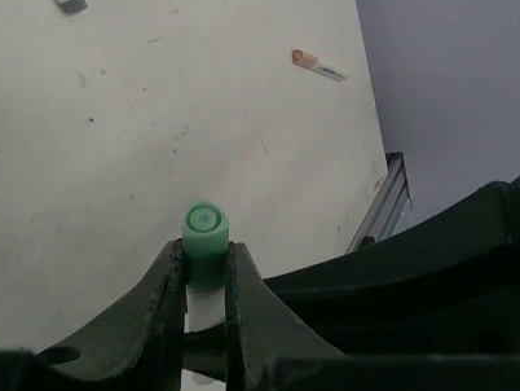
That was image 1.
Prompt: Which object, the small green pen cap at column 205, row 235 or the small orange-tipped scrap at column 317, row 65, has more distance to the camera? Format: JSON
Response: {"value": "small orange-tipped scrap"}

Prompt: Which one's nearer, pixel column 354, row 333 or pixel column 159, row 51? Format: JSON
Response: {"value": "pixel column 354, row 333"}

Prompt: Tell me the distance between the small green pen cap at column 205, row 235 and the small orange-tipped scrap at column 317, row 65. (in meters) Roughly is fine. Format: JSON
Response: {"value_m": 0.39}

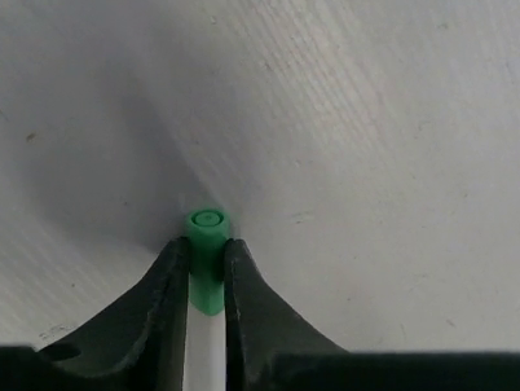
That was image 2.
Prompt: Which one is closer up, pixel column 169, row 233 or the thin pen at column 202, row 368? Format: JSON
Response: {"value": "pixel column 169, row 233"}

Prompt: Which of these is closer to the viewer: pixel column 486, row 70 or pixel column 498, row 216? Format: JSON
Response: {"value": "pixel column 486, row 70"}

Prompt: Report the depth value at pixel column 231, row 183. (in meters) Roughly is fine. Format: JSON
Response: {"value_m": 0.14}

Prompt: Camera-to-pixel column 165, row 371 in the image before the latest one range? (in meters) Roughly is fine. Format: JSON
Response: {"value_m": 0.09}

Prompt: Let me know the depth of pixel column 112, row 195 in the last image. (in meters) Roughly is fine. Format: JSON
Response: {"value_m": 0.14}

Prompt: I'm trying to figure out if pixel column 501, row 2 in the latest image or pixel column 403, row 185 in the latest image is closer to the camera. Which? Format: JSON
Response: {"value": "pixel column 501, row 2 in the latest image"}

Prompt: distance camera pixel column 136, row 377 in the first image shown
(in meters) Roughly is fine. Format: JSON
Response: {"value_m": 0.06}

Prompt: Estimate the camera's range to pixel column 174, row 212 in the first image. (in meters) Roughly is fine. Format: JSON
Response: {"value_m": 0.30}

